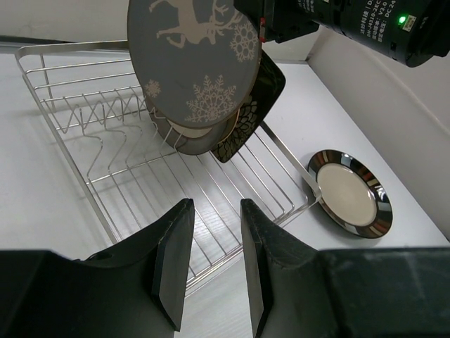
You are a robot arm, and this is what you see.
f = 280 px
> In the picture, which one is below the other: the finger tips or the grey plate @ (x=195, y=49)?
In the picture, the finger tips are below the grey plate @ (x=195, y=49).
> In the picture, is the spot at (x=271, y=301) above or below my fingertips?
In the picture, the spot at (x=271, y=301) is below the fingertips.
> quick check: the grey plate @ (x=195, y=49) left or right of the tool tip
Left for the grey plate @ (x=195, y=49).
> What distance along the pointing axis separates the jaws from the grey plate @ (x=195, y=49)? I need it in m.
0.252 meters.
